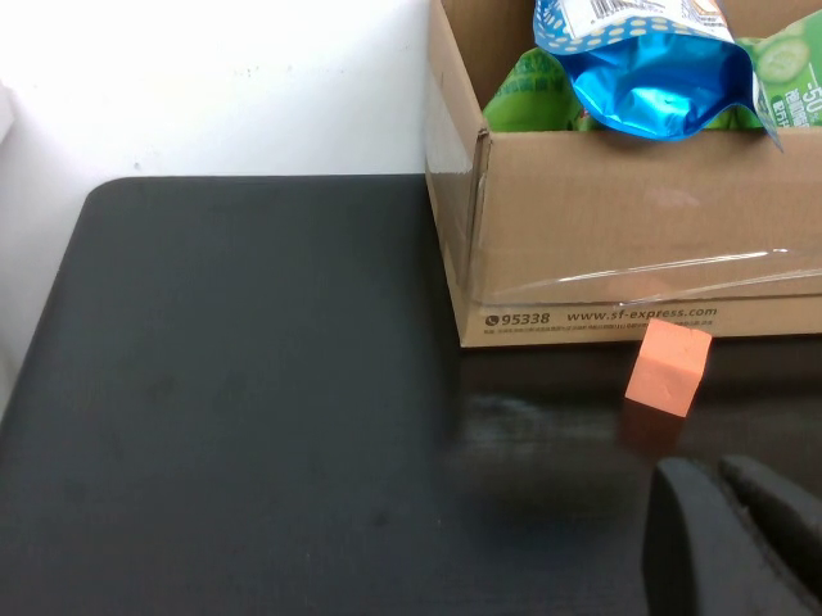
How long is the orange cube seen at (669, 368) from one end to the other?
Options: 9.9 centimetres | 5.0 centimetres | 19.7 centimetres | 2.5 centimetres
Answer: 5.0 centimetres
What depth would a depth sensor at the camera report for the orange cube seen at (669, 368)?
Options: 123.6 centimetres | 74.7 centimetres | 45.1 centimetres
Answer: 45.1 centimetres
